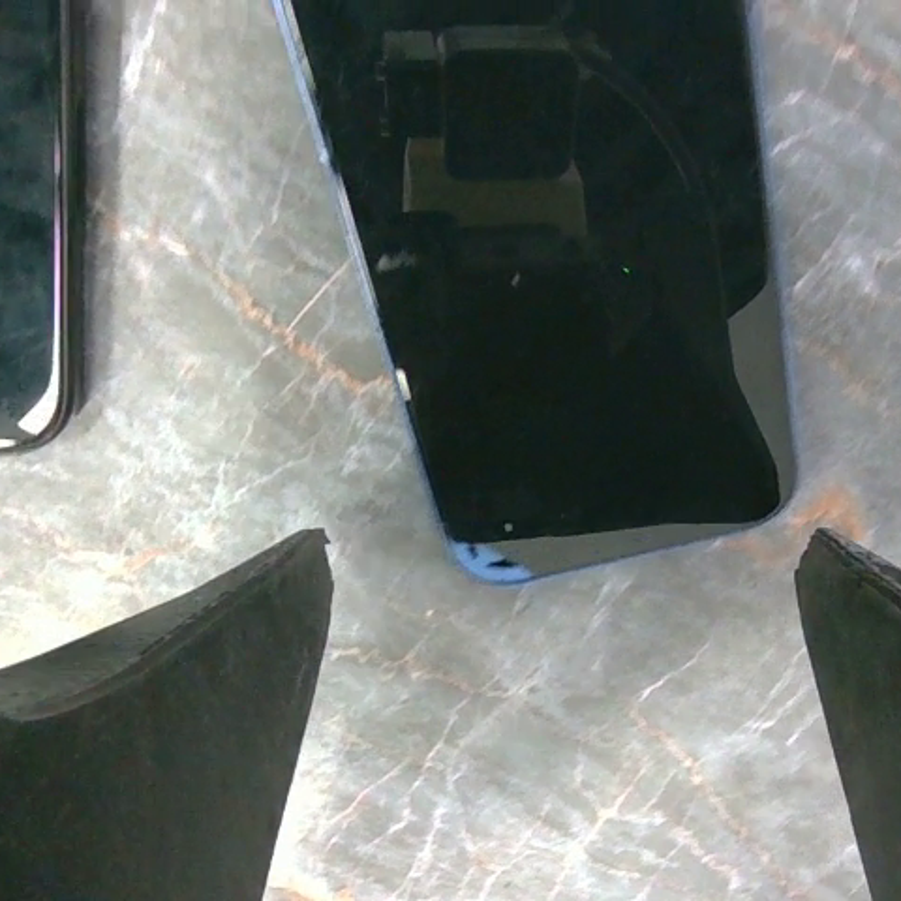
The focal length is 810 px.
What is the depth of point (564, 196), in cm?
13.6
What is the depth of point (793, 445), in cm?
16.2
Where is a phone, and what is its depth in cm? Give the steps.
Location: (534, 130)
Opposite edges: (368, 294), (767, 249)
Size in pixels = sqrt((767 - 368)**2 + (294 - 249)**2) = 402 px
Physical size ~ 7.1 cm
Depth = focal length * physical size / size in pixels = 810 * 7.1 / 402 = 14.3 cm
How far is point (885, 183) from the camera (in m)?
0.148
